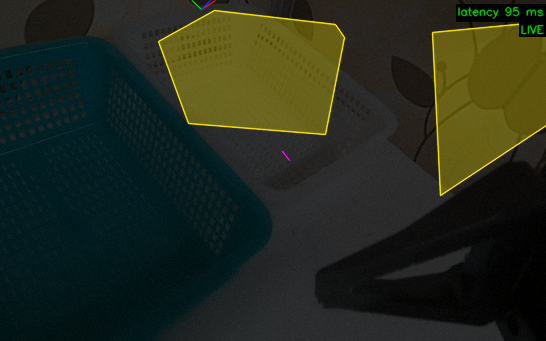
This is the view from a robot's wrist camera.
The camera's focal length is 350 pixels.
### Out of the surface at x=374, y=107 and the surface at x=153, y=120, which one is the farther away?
surface at x=374, y=107

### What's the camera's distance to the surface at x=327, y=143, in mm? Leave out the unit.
566

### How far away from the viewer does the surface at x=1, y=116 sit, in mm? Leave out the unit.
410

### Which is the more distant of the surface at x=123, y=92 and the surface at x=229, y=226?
surface at x=123, y=92

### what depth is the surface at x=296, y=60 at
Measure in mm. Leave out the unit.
575

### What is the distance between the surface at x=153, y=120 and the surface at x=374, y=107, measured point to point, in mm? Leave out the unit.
299

